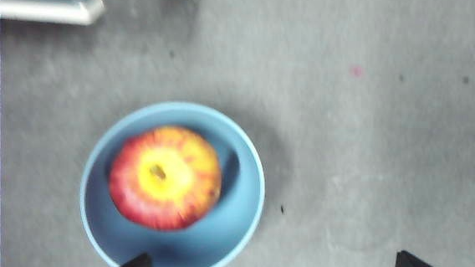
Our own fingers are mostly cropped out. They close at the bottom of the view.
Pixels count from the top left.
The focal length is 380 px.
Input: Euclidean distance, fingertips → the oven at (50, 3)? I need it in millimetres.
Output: ~217mm
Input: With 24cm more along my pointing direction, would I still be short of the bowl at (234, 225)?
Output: no
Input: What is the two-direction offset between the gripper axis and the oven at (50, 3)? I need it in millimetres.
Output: left 136mm; up 85mm
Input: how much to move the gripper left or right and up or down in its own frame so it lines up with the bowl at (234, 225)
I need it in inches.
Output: left 1.1in; down 2.3in
